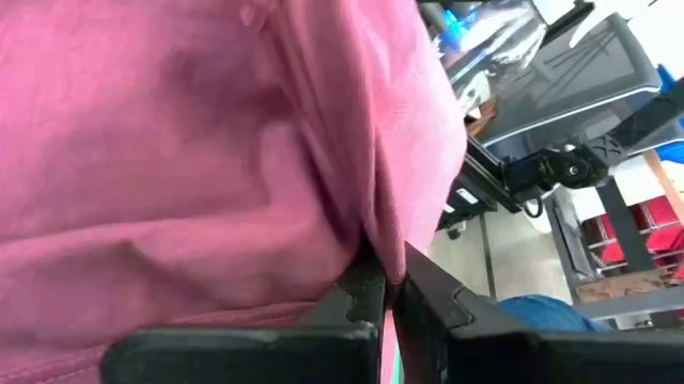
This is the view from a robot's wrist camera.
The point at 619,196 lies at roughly 221.7 centimeters from the camera.
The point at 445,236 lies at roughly 198.7 centimeters from the camera.
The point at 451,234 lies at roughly 201.6 centimeters from the camera.
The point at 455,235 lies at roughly 202.6 centimeters from the camera.
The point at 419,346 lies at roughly 7.2 centimeters from the camera.
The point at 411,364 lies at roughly 7.8 centimeters from the camera.
